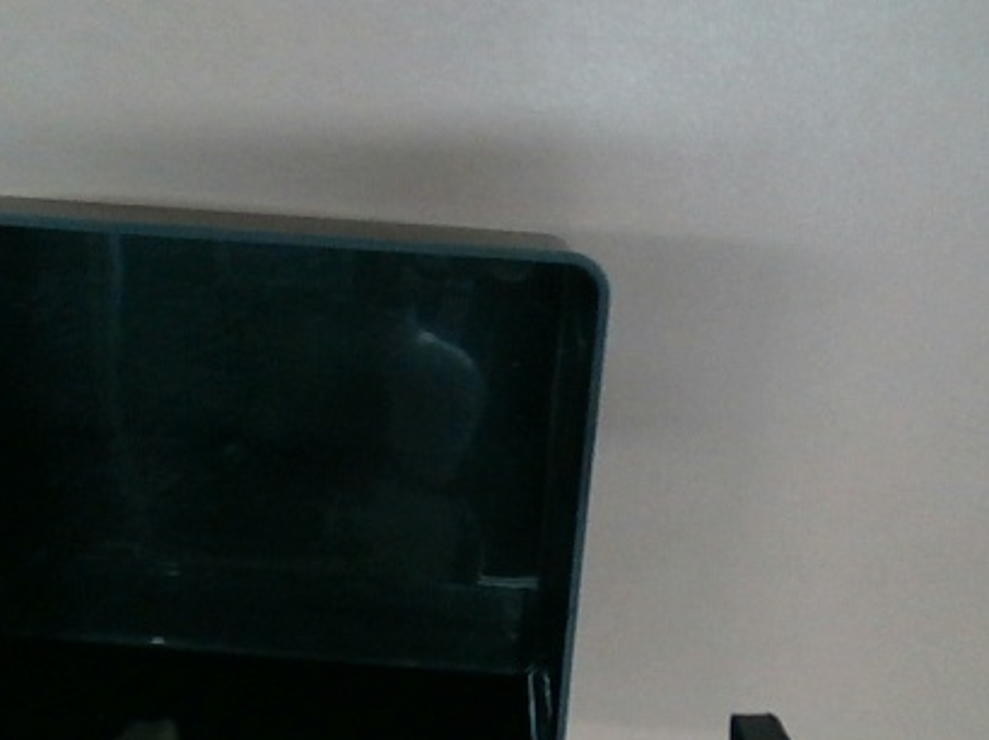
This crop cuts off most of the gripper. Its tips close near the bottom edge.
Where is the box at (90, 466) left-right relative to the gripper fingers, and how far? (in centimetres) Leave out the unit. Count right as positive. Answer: -19.6
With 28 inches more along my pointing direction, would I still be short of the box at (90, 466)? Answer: no
